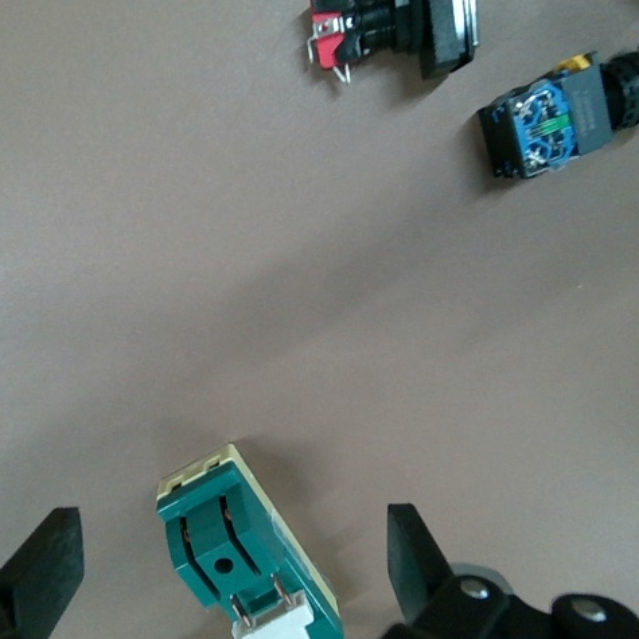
For alignment with the switch at (246, 558), what lateral step should the arm take?
=> 1mm right.
What's the vertical misalignment between the gripper heading and the switch at (246, 558), seen in the wrist cam?
(A) 54mm down (B) 54mm up
=> (A)
For this image, determine the depth of the switch at (246, 558).
(A) 62mm (B) 235mm (C) 120mm (D) 32mm
=> (B)
